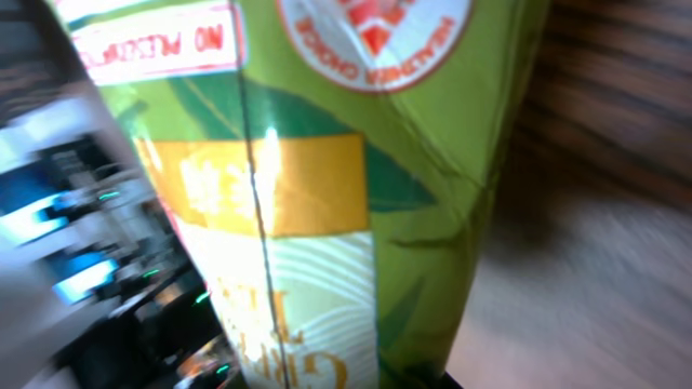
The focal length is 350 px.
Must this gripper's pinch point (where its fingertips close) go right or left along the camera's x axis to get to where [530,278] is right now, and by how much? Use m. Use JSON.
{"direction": "right", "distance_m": 0.053}

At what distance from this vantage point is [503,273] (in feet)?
0.345

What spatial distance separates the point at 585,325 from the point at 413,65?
3.43 inches

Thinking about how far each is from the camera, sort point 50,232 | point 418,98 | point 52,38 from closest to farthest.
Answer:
point 418,98 < point 52,38 < point 50,232

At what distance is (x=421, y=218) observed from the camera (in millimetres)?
62

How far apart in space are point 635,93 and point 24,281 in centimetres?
255.2

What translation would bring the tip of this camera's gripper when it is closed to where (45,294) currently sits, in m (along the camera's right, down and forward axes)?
(-1.597, 0.512, 1.772)

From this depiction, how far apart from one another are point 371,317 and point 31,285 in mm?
2495

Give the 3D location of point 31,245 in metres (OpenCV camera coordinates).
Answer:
(-1.658, 0.283, 1.851)

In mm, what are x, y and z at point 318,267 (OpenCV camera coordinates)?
(-4, 13, 62)

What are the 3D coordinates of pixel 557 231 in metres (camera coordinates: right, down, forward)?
(0.053, 0.010, 0.086)

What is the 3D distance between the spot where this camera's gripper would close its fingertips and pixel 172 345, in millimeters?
347

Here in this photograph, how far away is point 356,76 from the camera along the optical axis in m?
0.055

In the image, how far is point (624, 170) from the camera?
6.9cm

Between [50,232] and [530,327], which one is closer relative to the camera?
[530,327]

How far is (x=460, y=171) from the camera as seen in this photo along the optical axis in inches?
2.46

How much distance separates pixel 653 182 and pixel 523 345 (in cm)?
7.0

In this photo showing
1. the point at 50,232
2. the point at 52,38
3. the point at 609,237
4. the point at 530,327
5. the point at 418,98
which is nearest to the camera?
the point at 418,98

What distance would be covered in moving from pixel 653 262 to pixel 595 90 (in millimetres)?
40

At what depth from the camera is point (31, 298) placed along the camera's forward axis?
6.096ft

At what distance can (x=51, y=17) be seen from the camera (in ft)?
1.090

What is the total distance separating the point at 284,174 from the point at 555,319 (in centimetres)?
9.1

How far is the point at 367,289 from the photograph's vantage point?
0.209 ft

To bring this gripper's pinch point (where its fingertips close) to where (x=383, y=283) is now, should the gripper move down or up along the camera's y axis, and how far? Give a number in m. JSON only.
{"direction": "up", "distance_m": 0.018}

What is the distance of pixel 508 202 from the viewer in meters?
0.092

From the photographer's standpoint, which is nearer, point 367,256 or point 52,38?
point 367,256
